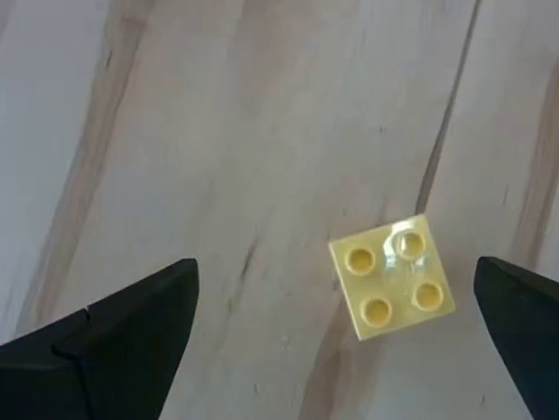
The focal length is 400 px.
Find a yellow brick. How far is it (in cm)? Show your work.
Location: (386, 257)
Edges: (377, 229), (407, 325)
Size in pixels = sqrt((407 - 377)**2 + (325 - 229)**2) = 101 px
Physical size ~ 3.1 cm
Depth = focal length * physical size / size in pixels = 400 * 3.1 / 101 = 12.3 cm
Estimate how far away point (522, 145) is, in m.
0.143
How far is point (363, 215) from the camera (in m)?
0.142
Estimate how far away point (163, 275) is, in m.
0.093
